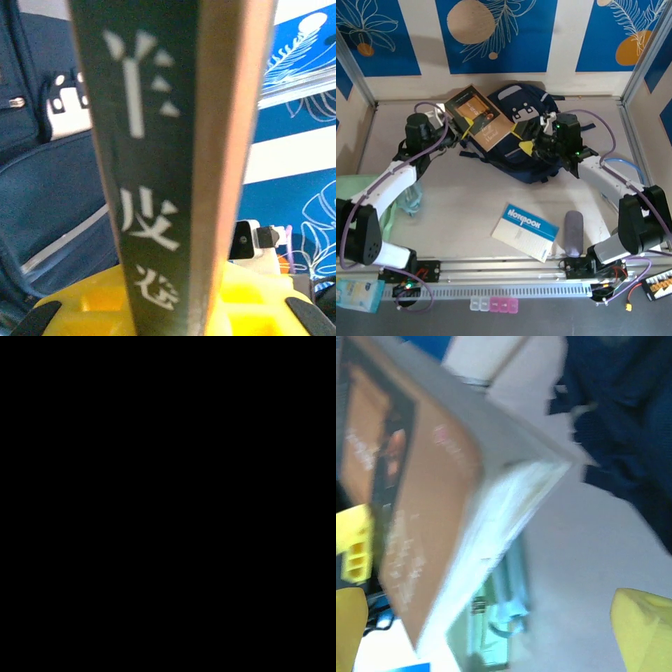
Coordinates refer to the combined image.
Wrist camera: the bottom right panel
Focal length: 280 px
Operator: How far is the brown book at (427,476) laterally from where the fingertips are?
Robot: The off-center distance of the brown book at (427,476) from the gripper centerline is 2.9 centimeters to the left.
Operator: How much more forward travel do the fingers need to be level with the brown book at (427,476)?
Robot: Depth-wise, along the approach, the brown book at (427,476) lies in front of the fingers by 5.3 centimeters.
